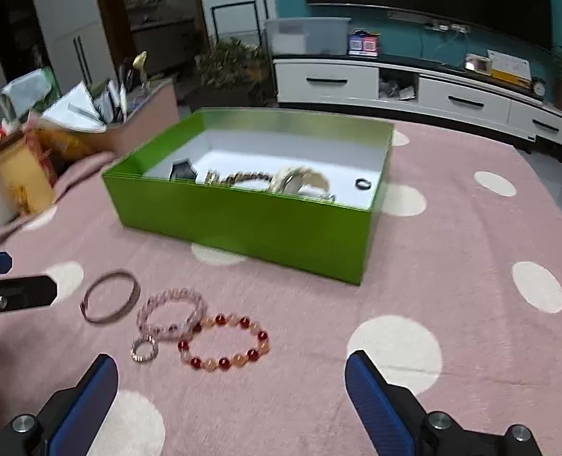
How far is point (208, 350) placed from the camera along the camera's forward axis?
0.215 meters

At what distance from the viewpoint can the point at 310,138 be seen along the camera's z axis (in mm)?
414

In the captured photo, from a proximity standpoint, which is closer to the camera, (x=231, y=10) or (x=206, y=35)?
(x=231, y=10)

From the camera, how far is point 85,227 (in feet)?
1.165

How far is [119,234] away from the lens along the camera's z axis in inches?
13.20

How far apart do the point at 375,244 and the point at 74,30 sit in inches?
122.29

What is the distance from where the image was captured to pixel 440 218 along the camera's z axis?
329 mm

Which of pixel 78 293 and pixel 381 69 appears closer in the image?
pixel 78 293

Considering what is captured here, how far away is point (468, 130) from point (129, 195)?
6.496 ft

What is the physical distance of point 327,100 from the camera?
5.923 ft

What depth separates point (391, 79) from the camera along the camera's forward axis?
1.698 meters

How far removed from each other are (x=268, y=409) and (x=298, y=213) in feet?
0.453

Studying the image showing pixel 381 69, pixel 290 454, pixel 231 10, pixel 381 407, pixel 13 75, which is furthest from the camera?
pixel 13 75

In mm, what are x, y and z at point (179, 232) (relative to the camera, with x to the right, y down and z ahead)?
(-100, 4, 309)

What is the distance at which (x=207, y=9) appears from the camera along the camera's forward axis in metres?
1.815

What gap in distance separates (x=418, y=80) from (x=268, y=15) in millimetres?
1024

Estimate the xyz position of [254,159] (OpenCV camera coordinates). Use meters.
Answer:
(-0.035, -0.099, 0.454)

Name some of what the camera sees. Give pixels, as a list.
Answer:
- small dark ring (363, 184)
